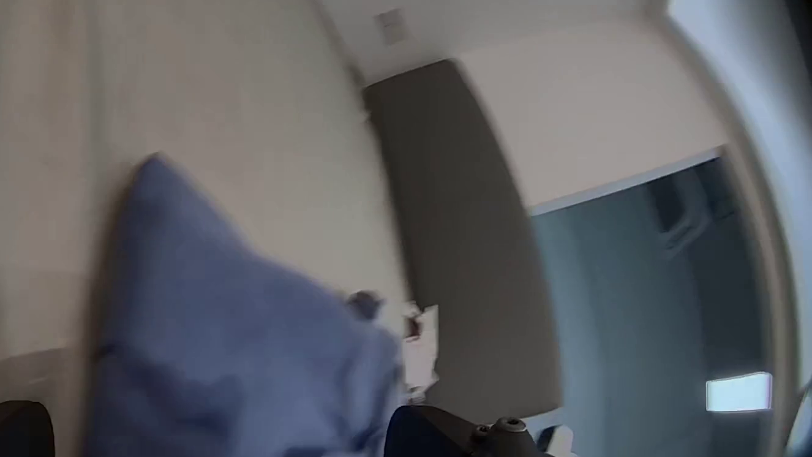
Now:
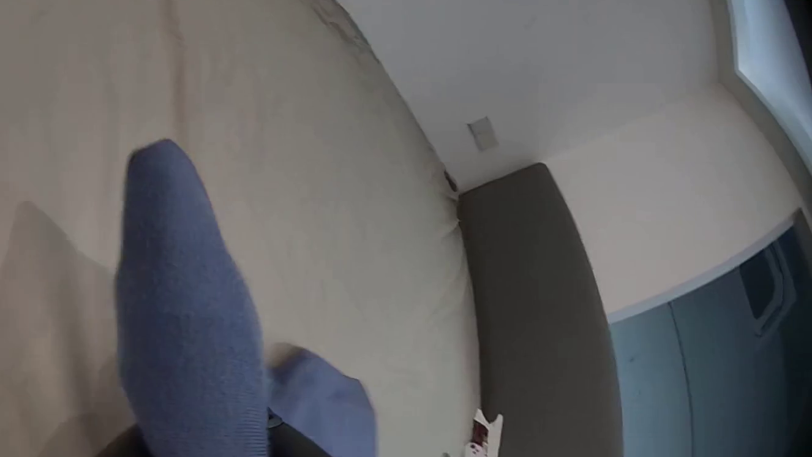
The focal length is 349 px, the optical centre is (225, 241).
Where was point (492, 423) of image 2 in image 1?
[426, 314]
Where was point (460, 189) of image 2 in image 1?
[368, 81]
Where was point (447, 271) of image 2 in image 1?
[369, 157]
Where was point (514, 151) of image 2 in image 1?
[422, 46]
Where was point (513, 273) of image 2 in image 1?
[428, 164]
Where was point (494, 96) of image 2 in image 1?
out of view
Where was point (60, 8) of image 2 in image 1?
out of view
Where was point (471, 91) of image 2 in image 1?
out of view
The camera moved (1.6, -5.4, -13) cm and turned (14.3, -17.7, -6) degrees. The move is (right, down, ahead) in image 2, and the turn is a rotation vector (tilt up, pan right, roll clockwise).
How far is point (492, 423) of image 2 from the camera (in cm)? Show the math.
Same point in image 1: (426, 314)
Lens distortion: too large to triangulate
Depth ≈ 79.1 cm
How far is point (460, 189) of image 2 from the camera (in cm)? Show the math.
Same point in image 1: (368, 81)
Lens distortion: too large to triangulate
Depth ≈ 147.1 cm
